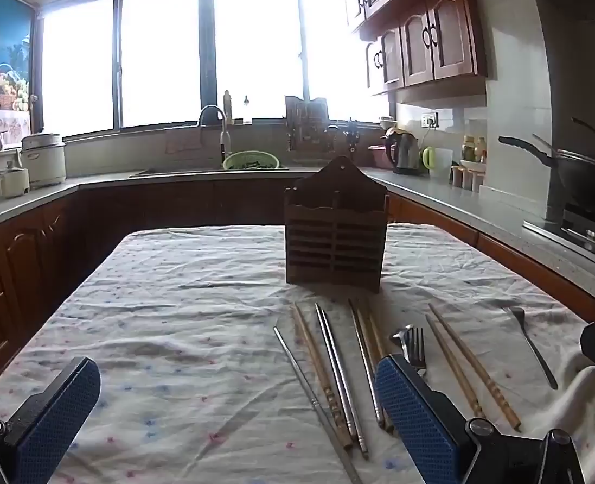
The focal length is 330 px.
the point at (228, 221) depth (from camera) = 62.9 inches.
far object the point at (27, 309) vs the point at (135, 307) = The point at (27, 309).
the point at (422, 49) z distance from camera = 52.3 inches.
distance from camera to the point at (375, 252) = 18.2 inches.
